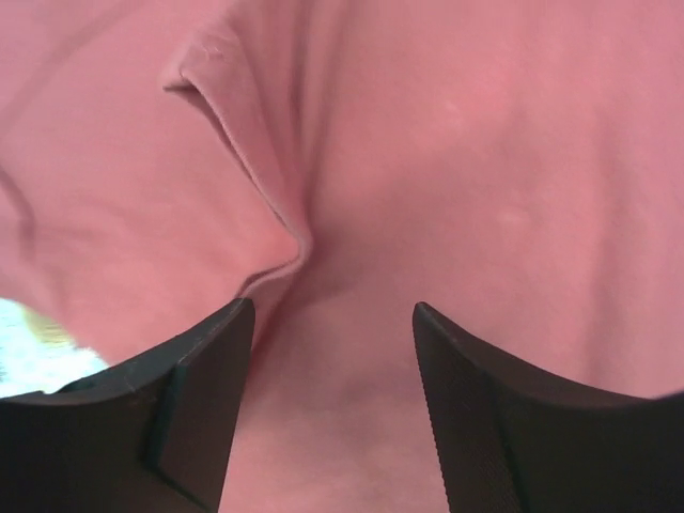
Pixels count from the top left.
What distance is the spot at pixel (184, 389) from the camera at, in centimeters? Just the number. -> 8.5
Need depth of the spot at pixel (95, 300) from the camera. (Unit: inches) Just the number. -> 8.1
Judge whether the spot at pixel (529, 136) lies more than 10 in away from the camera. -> No.
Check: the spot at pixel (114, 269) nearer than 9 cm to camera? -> No.
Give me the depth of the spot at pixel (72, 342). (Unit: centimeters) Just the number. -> 22.1
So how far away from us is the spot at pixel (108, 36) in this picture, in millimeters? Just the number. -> 172
